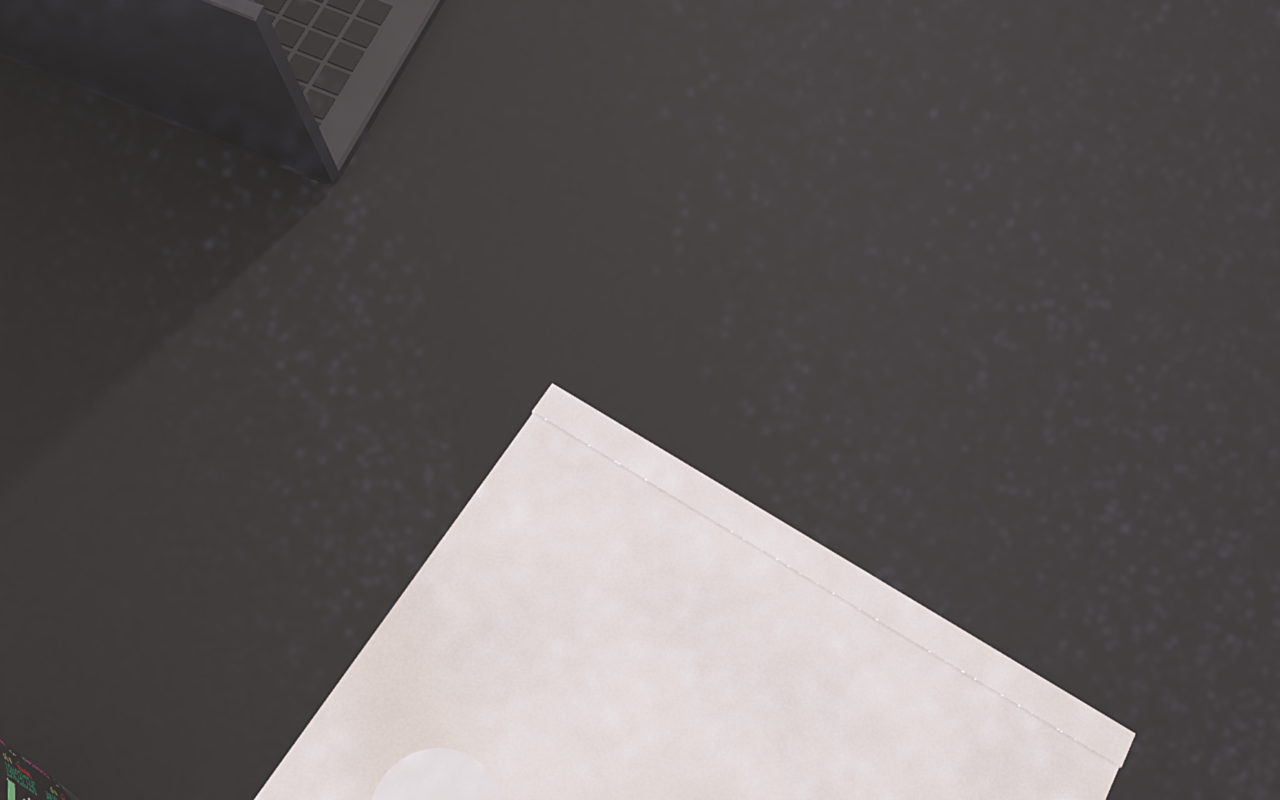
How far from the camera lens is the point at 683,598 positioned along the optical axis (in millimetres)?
438

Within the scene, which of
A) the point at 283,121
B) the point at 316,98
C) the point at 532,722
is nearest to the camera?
the point at 532,722

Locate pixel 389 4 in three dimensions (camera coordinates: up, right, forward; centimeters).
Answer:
(23.7, -15.0, 84.1)

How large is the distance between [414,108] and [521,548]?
17.87 inches

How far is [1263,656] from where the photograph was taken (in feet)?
2.435

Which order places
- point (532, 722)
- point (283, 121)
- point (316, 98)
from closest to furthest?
point (532, 722) < point (283, 121) < point (316, 98)

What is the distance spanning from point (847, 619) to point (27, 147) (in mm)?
569

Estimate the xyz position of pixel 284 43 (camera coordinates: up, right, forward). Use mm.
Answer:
(207, -207, 817)

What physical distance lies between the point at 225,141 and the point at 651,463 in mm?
444

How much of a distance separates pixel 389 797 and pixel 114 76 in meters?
0.522

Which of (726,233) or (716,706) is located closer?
(716,706)

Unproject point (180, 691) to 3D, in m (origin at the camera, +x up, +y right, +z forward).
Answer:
(-0.138, -0.217, 0.665)

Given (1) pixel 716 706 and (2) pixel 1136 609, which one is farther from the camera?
(2) pixel 1136 609

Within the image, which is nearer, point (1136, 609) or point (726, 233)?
point (1136, 609)

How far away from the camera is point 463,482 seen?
28.66 inches

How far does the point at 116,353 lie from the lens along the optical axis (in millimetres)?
735

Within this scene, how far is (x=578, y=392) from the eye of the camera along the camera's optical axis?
75.9 cm

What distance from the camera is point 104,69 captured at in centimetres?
75.0

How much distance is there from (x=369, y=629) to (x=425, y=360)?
15.0 cm

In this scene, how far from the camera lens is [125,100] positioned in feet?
2.591

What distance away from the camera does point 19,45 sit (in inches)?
30.27

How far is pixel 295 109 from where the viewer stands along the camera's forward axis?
0.691 m

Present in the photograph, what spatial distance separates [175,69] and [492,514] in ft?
1.248
